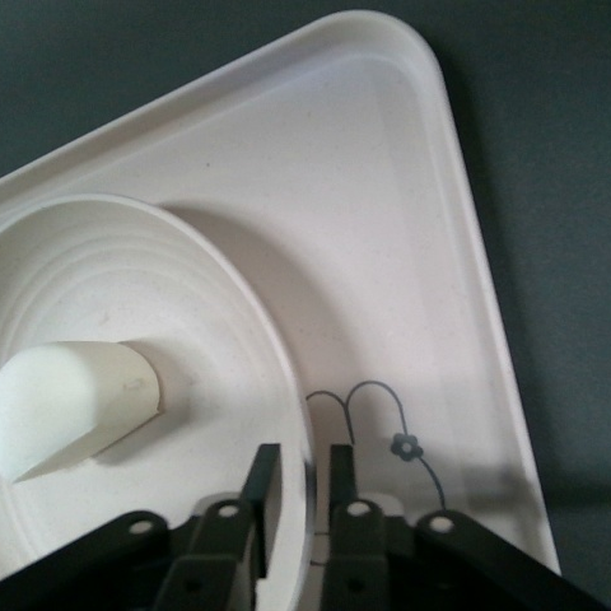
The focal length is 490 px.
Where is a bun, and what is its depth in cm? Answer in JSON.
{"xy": [68, 407], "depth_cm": 16.8}
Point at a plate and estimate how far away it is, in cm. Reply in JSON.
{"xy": [106, 267], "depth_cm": 20.6}
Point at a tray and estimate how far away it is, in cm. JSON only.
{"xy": [400, 229], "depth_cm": 16.1}
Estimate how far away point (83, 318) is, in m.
0.213
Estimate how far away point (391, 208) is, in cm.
16.2
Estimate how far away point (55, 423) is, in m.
0.168
